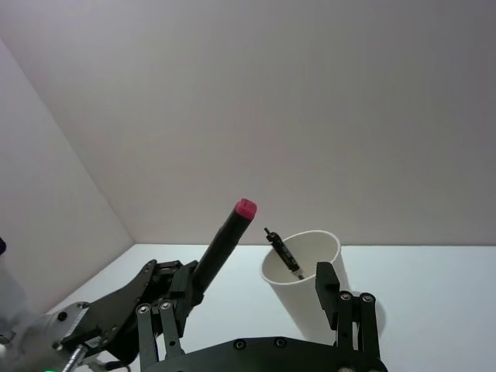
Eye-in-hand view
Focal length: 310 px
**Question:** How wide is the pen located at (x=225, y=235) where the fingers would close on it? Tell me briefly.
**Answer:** The pen located at (x=225, y=235) measures 15 mm across.

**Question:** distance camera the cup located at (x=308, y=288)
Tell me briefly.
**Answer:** The camera sees the cup located at (x=308, y=288) at a depth of 280 mm.

